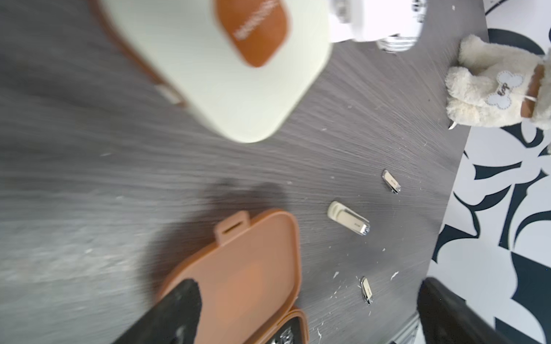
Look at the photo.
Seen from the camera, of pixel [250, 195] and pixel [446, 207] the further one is pixel [446, 207].
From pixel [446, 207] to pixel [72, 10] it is 78cm.
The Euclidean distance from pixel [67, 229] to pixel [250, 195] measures 10cm.
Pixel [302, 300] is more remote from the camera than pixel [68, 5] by 17cm.
